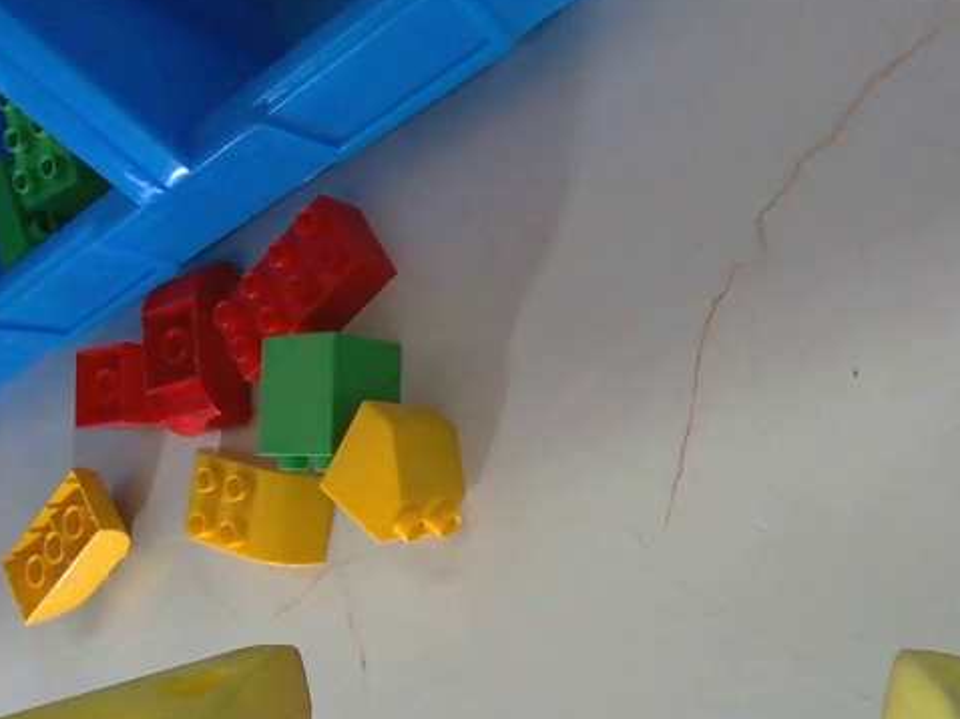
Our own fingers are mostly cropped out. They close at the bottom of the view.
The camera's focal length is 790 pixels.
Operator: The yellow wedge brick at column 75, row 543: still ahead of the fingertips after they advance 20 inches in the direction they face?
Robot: no
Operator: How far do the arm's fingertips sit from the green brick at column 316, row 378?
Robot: ~7.0 inches
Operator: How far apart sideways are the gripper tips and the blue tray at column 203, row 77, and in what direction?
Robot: 5.1 inches to the left
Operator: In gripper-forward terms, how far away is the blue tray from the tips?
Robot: ~8.2 inches
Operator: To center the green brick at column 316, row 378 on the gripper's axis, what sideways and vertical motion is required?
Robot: 3.4 inches to the left / 1.2 inches down
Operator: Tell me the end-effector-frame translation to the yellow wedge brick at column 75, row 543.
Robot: 8.3 inches to the left / 4.7 inches down / 7.3 inches forward
